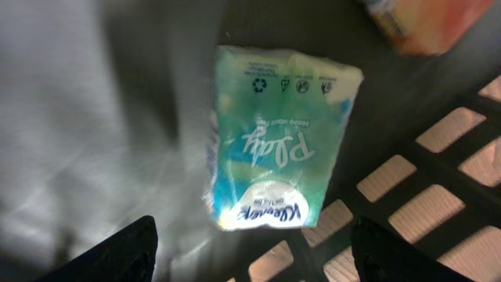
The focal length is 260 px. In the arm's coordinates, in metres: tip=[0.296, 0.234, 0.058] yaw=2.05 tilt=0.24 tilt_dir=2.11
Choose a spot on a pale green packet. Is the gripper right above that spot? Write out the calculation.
Pale green packet: at (286, 90)
Going straight down, the gripper lands at: (244, 213)
Error right in the image: about 0.015 m
Error up in the image: about 0.050 m
Image right, in the arm's axes = (cos(yaw), sin(yaw)) = (cos(2.05), sin(2.05)) = (-0.461, 0.887)
Image up, in the arm's axes = (-sin(yaw), cos(yaw)) = (-0.887, -0.461)
Move = error right * image right + error up * image up = 0.015 * (-0.461, 0.887) + 0.050 * (-0.887, -0.461) = (-0.051, -0.010) m
Goal = tip + move = (0.296, 0.234) + (-0.051, -0.010) = (0.245, 0.224) m
Length of the move = sqrt((-0.051)^2 + (-0.010)^2) = 0.052 m
Lined up (within 0.02 m)? 0.052 >= 0.02, so no
